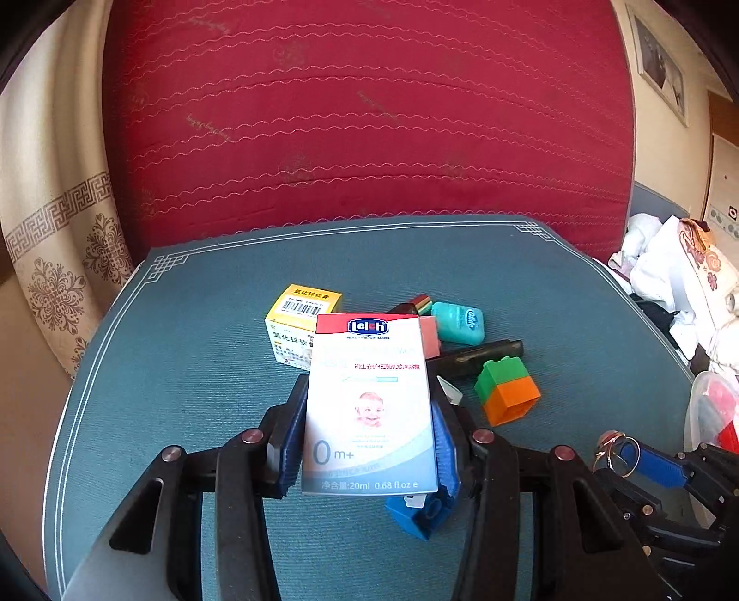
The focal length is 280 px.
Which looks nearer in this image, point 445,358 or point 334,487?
point 334,487

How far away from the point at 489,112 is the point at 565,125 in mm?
286

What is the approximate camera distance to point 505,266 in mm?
353

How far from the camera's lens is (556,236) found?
17.95 inches

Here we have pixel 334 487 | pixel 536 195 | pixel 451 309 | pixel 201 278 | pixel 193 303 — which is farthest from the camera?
pixel 536 195

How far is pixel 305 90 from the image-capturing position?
380mm

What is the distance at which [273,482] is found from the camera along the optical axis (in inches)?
2.52

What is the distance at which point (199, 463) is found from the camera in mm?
66

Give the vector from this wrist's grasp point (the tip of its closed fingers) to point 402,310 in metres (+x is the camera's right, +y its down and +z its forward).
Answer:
(0.033, -0.034, 0.115)

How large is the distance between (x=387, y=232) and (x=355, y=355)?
34.6 cm

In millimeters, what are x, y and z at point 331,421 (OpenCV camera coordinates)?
(-11, 38, 91)

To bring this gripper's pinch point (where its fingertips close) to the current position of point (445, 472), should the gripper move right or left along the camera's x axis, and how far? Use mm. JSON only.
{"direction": "right", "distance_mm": 25}

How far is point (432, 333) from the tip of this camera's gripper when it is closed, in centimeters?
9.3

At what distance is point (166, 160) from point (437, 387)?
0.560m

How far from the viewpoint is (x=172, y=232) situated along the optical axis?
44.0cm

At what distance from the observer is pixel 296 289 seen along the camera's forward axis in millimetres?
214

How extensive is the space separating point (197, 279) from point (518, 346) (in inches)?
14.66

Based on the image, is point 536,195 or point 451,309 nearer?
point 451,309

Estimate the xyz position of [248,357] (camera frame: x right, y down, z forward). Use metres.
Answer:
(-0.101, 0.041, 0.232)

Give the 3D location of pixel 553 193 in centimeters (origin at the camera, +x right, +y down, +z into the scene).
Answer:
(51.0, -31.5, 59.8)

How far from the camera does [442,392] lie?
9.9 cm

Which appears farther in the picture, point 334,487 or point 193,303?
point 193,303

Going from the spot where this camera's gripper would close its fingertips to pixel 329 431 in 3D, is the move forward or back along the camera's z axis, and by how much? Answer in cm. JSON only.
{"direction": "back", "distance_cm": 4.1}

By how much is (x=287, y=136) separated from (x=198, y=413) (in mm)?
449

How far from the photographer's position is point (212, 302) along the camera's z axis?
292 mm

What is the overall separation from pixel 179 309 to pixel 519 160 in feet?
2.378

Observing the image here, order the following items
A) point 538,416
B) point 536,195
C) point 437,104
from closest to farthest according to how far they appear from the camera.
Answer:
point 538,416 < point 437,104 < point 536,195
